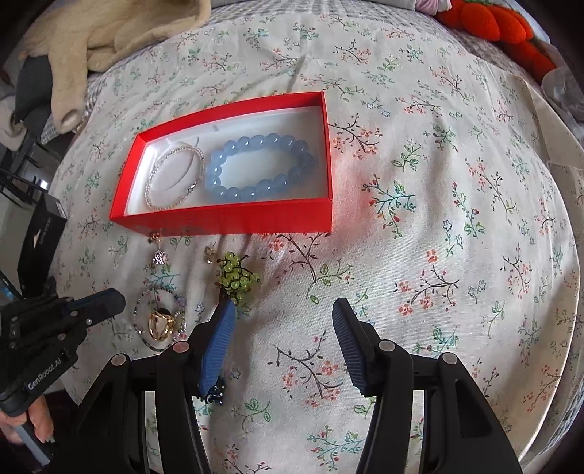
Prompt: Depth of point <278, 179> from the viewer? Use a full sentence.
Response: Seen from the camera, point <278, 179> lies at a depth of 0.139 m.

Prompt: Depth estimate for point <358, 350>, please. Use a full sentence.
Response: Point <358, 350> appears at a camera distance of 0.076 m.

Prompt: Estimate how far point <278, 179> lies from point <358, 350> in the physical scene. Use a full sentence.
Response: Measured in 3D, the distance from point <358, 350> to point <278, 179> is 0.109 m.

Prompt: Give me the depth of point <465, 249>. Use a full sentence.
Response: Relative to the camera, point <465, 249> sits at a depth of 0.144 m.

